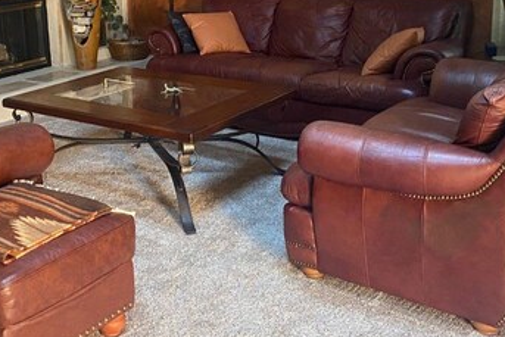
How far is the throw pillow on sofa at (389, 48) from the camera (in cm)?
432.8
